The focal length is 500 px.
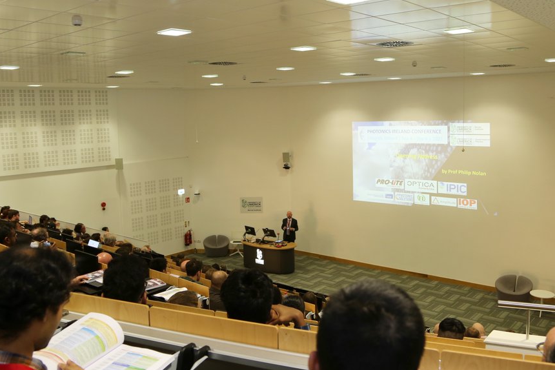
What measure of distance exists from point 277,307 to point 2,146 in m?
9.68

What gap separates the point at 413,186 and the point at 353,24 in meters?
7.73

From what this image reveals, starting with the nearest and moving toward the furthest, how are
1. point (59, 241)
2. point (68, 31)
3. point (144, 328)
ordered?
point (144, 328) < point (68, 31) < point (59, 241)

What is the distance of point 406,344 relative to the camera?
1.00m

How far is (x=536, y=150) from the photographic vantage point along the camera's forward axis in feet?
33.0

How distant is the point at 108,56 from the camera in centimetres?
684

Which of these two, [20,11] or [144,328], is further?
[20,11]

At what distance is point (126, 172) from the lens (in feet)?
44.6

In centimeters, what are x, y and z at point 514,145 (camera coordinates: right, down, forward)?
(494, -82, 1036)

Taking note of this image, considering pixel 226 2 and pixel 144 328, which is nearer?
pixel 144 328

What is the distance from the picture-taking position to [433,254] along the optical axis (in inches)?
465

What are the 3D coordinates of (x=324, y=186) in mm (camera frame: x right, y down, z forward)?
(1285, 49, 13484)

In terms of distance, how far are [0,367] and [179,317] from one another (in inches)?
43.8

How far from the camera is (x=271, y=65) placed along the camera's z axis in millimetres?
8410

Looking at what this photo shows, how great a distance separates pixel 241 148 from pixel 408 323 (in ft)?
44.8

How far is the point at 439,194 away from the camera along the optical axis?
11.6 metres

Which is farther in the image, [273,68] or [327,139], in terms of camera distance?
[327,139]

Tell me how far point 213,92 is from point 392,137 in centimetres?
555

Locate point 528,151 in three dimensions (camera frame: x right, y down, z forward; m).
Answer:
(5.15, -0.69, 10.18)

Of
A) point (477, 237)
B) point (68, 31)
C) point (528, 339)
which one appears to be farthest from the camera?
point (477, 237)

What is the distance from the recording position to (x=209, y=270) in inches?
316

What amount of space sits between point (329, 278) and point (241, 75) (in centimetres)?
528

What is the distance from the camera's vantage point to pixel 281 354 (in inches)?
80.7
